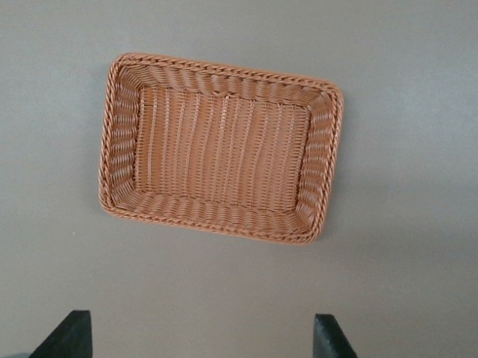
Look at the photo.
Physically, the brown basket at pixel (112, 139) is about 0.347 meters in length.
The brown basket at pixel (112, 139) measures 0.245 meters across.
